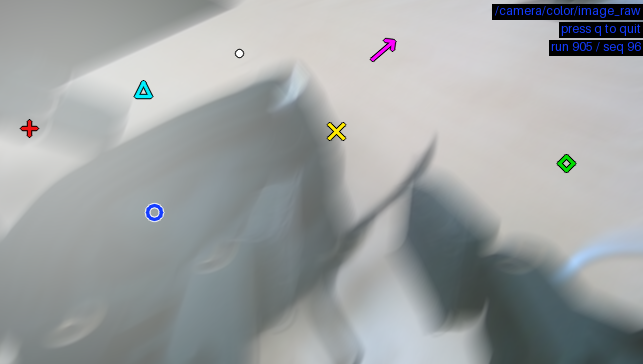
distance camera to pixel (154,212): 0.220m
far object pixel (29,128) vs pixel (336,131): pixel (336,131)
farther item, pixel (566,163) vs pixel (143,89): pixel (143,89)
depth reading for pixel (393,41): 0.370m
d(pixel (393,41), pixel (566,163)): 0.219m
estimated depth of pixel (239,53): 0.385m
